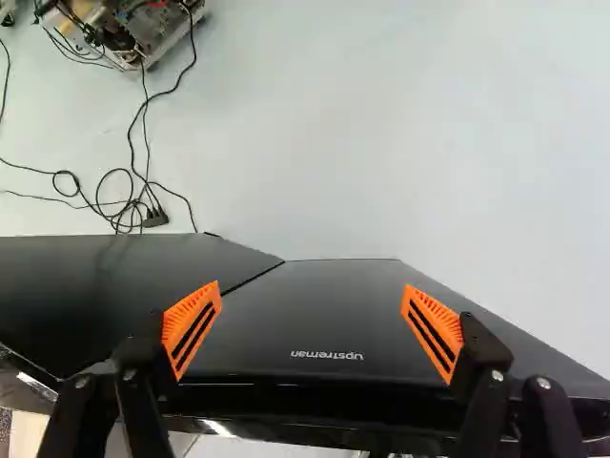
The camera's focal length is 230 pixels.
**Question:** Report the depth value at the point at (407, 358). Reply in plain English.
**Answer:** Relative to the camera, the point at (407, 358) sits at a depth of 20.5 cm.

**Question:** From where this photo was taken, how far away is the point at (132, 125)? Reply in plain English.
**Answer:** The estimated depth of the point at (132, 125) from the camera is 108.0 cm.

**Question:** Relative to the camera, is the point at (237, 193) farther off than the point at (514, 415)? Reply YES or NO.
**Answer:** YES

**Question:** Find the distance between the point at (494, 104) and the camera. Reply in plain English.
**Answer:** The point at (494, 104) appears at a camera distance of 87.3 cm.

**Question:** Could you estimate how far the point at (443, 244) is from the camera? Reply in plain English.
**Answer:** From where the picture was taken, the point at (443, 244) is about 91.5 cm away.

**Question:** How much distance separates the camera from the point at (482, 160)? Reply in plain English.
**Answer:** The photo places the point at (482, 160) at a depth of 88.6 cm.

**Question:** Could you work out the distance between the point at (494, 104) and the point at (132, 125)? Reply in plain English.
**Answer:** Going straight from the point at (494, 104) to the point at (132, 125) covers 159.0 cm.

